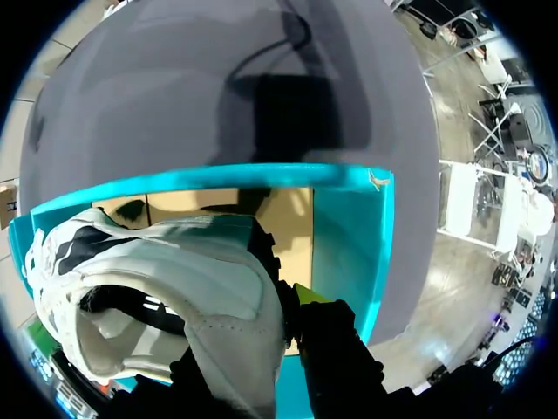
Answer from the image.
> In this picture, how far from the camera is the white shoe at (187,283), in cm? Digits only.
6
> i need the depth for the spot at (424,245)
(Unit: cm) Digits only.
24
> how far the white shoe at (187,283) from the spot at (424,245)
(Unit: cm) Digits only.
34
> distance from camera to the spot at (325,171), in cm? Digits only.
7
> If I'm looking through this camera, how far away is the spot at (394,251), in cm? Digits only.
23
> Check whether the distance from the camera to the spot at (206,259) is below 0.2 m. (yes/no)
Yes.
